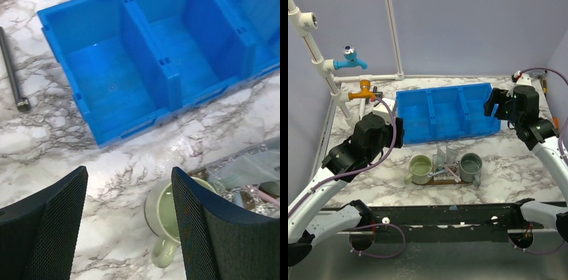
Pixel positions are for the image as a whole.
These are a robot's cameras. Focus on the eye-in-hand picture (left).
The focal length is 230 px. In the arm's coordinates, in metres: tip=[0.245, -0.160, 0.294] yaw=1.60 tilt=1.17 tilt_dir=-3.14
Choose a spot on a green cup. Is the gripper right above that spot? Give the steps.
Green cup: pixel (166, 213)
Going straight down, the gripper lands at: (125, 198)
Error right in the image ≈ 0.069 m
Error up in the image ≈ -0.026 m
Image right, in the arm's axes = (cos(yaw), sin(yaw)) = (cos(1.60), sin(1.60)) = (-0.029, 1.000)
Image up, in the arm's axes = (-sin(yaw), cos(yaw)) = (-1.000, -0.029)
Move = error right × image right + error up × image up = 0.069 × (-0.029, 1.000) + (-0.026) × (-1.000, -0.029) = (0.024, 0.070) m
New position = tip + move = (0.245, -0.160) + (0.024, 0.070) = (0.269, -0.090) m
Length of the move = √(0.024² + 0.070²) = 0.074 m
Lined up (within 0.02 m)? 0.074 ≥ 0.02, so no
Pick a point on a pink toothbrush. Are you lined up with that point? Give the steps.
Pink toothbrush: pixel (273, 201)
Going straight down, the gripper lands at: (125, 198)
Error right in the image ≈ 0.208 m
Error up in the image ≈ -0.011 m
Image right, in the arm's axes = (cos(yaw), sin(yaw)) = (cos(1.60), sin(1.60)) = (-0.029, 1.000)
Image up, in the arm's axes = (-sin(yaw), cos(yaw)) = (-1.000, -0.029)
Move = error right × image right + error up × image up = 0.208 × (-0.029, 1.000) + (-0.011) × (-1.000, -0.029) = (0.005, 0.208) m
New position = tip + move = (0.245, -0.160) + (0.005, 0.208) = (0.250, 0.048) m
Length of the move = √(0.005² + 0.208²) = 0.208 m
Lined up (within 0.02 m)? 0.208 ≥ 0.02, so no
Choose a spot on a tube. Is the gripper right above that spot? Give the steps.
Tube: pixel (254, 166)
Going straight down, the gripper lands at: (125, 198)
Error right in the image ≈ 0.145 m
Error up in the image ≈ 0.025 m
Image right, in the arm's axes = (cos(yaw), sin(yaw)) = (cos(1.60), sin(1.60)) = (-0.029, 1.000)
Image up, in the arm's axes = (-sin(yaw), cos(yaw)) = (-1.000, -0.029)
Move = error right × image right + error up × image up = 0.145 × (-0.029, 1.000) + 0.025 × (-1.000, -0.029) = (-0.029, 0.144) m
New position = tip + move = (0.245, -0.160) + (-0.029, 0.144) = (0.216, -0.016) m
Length of the move = √((-0.029)² + 0.144²) = 0.147 m
Lined up (within 0.02 m)? 0.147 ≥ 0.02, so no
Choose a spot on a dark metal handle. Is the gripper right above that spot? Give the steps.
Dark metal handle: pixel (10, 70)
Going straight down, the gripper lands at: (125, 198)
Error right in the image ≈ -0.227 m
Error up in the image ≈ 0.239 m
Image right, in the arm's axes = (cos(yaw), sin(yaw)) = (cos(1.60), sin(1.60)) = (-0.029, 1.000)
Image up, in the arm's axes = (-sin(yaw), cos(yaw)) = (-1.000, -0.029)
Move = error right × image right + error up × image up = -0.227 × (-0.029, 1.000) + 0.239 × (-1.000, -0.029) = (-0.232, -0.234) m
New position = tip + move = (0.245, -0.160) + (-0.232, -0.234) = (0.013, -0.394) m
Length of the move = √((-0.232)² + (-0.234)²) = 0.330 m
Lined up (within 0.02 m)? 0.330 ≥ 0.02, so no
